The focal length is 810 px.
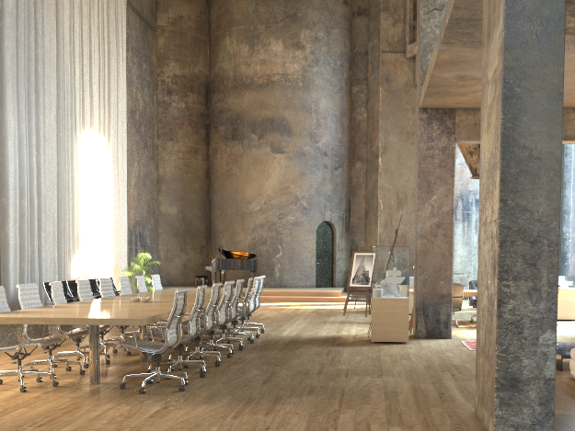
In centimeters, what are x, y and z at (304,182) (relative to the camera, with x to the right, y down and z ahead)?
(60, -108, 2747)

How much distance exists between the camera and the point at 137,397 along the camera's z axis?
25.2 ft

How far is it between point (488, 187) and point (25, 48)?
13202mm

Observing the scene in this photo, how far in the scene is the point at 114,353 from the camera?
11.3 meters

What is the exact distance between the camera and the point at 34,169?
1745cm

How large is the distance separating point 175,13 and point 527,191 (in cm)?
2428

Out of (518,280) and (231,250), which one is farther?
(231,250)

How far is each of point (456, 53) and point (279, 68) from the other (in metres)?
17.9

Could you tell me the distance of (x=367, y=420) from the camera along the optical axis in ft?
21.4

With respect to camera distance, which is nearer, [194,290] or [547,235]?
[547,235]

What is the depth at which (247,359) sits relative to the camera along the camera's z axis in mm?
10545

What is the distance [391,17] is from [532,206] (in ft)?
51.8

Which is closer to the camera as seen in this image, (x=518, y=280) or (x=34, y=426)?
(x=518, y=280)

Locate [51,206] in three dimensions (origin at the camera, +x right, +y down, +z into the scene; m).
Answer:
(-5.15, -0.16, 18.34)

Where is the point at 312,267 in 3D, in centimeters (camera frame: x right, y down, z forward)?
(84, 178, 2741)

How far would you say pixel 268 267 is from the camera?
89.3ft

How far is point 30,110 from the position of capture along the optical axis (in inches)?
688

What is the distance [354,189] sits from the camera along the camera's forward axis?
95.2 feet

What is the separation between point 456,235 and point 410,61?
7947 millimetres

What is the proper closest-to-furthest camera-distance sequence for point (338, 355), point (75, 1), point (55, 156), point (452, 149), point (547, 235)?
point (547, 235) → point (338, 355) → point (452, 149) → point (55, 156) → point (75, 1)

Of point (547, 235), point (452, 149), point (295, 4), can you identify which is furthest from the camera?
point (295, 4)

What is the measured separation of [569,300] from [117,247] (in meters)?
12.3

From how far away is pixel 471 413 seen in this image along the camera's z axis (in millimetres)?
6775
